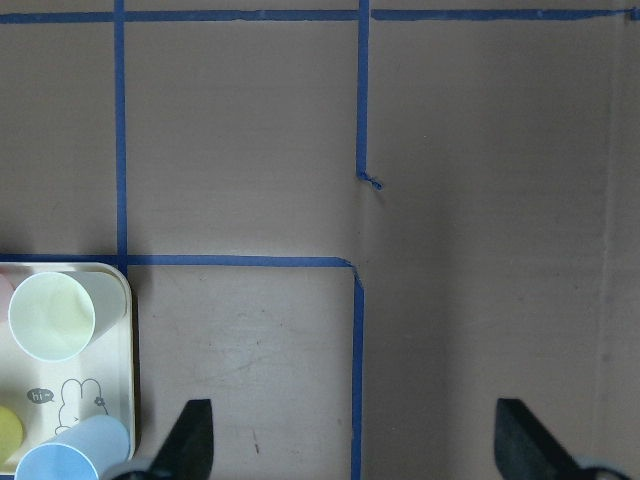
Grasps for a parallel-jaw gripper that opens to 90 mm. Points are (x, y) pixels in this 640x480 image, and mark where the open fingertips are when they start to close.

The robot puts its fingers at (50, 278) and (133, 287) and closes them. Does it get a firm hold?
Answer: No

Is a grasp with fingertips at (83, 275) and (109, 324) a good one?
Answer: No

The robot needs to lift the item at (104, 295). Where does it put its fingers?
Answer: [[76, 255], [116, 343]]

